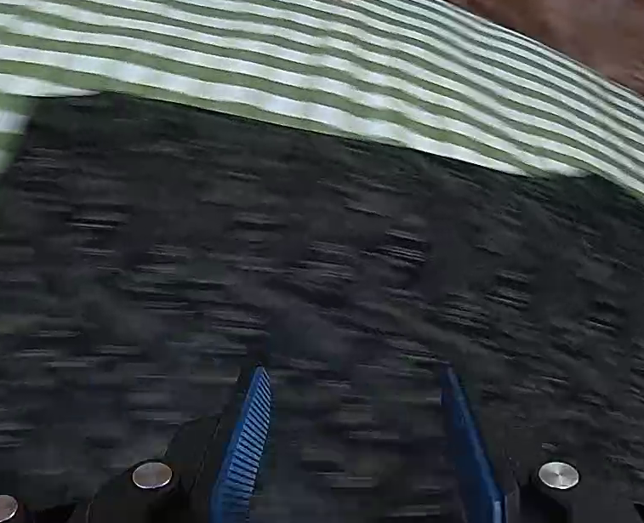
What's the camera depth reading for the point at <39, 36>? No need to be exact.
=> ~0.26 metres
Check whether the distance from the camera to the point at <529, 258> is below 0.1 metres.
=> No
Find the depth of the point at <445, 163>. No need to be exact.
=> ~0.27 metres
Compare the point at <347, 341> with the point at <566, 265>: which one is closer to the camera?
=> The point at <347, 341>
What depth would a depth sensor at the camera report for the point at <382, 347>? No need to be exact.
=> ~0.18 metres
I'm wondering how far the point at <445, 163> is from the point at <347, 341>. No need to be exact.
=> ~0.13 metres
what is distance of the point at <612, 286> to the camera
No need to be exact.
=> ~0.26 metres
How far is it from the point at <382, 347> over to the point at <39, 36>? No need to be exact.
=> ~0.27 metres
